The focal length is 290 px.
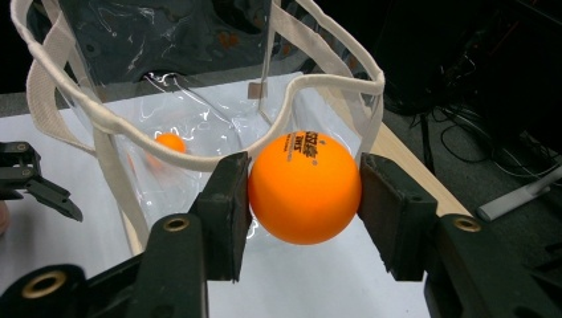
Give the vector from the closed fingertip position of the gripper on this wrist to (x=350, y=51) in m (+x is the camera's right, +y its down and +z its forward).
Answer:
(0.050, -0.096, 0.127)

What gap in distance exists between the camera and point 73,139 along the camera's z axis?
0.179 meters

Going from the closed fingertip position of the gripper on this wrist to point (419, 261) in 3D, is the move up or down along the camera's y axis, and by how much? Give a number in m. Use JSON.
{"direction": "down", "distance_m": 0.020}

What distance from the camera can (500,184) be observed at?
137.5 centimetres

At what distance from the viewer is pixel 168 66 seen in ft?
1.228

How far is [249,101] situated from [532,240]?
1.420m

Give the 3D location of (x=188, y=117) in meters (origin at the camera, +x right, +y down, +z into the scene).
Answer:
(-0.130, -0.059, 0.409)

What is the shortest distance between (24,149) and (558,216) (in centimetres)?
186.7

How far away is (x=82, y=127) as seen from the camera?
38.1 cm

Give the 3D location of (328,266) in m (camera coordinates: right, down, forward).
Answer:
(0.053, 0.122, 0.322)

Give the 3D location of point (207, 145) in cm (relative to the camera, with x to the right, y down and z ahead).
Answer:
(-10.0, -1.8, 39.5)

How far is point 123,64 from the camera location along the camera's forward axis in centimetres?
33.7

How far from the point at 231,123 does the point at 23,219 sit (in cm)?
25.9

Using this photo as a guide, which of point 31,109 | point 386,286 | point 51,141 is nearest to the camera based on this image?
point 31,109

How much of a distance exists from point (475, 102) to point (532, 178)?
0.537 meters

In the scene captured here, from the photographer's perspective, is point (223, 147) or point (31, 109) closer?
point (31, 109)

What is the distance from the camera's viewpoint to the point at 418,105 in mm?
1541

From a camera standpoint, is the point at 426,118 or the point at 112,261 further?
the point at 426,118

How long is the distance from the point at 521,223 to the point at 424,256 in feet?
5.230

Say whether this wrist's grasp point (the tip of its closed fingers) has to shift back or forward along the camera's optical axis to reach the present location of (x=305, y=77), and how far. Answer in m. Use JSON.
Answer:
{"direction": "forward", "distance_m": 0.092}

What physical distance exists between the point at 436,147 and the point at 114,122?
160.0 centimetres

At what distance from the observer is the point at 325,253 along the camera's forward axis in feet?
1.088

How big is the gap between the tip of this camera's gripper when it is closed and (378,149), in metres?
0.409

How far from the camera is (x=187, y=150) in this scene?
38.3cm

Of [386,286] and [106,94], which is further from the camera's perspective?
[106,94]

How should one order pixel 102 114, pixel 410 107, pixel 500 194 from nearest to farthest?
pixel 102 114
pixel 500 194
pixel 410 107

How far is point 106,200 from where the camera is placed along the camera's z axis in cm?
32.4
